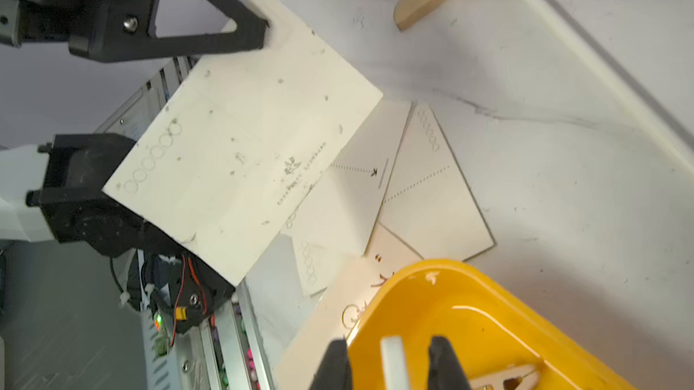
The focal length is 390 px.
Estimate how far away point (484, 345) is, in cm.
25.9
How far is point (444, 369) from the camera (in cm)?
8.0
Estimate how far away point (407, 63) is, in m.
0.400
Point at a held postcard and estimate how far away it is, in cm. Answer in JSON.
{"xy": [245, 154], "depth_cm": 23.3}
